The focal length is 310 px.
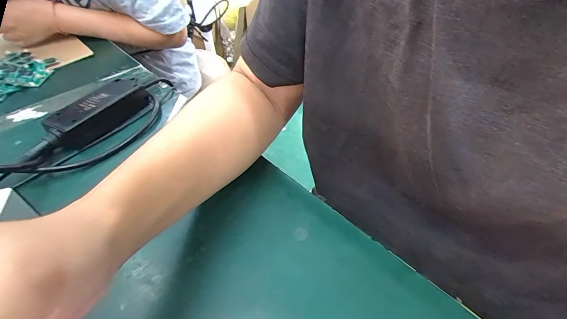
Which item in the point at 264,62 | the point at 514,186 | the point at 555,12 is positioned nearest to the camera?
the point at 555,12

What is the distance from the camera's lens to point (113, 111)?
0.39m

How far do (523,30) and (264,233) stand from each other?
225mm

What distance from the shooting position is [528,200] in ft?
0.58

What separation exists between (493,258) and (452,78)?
0.446 ft

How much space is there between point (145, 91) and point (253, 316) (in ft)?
1.12

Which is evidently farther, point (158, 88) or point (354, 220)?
point (158, 88)

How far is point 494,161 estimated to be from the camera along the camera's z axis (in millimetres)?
186

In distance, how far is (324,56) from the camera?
258 mm

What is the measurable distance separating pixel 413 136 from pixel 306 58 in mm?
110

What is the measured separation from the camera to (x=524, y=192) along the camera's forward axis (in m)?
0.18

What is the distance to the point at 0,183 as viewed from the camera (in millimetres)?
326

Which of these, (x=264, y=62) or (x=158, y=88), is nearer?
(x=264, y=62)

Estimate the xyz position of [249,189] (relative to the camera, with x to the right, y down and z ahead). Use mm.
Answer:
(-34, 30, 308)

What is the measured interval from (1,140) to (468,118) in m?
0.50

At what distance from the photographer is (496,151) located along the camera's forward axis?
184 millimetres

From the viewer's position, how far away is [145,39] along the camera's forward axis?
0.80 metres

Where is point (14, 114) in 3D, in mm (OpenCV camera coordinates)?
(-374, -63, 430)

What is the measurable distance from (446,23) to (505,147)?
7.9 centimetres

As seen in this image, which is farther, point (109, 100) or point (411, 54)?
point (109, 100)

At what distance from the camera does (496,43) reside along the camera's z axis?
154 mm

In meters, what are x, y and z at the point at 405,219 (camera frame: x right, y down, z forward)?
(0.110, 0.054, 0.280)

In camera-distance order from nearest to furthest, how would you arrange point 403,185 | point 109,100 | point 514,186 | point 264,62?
1. point 514,186
2. point 403,185
3. point 264,62
4. point 109,100
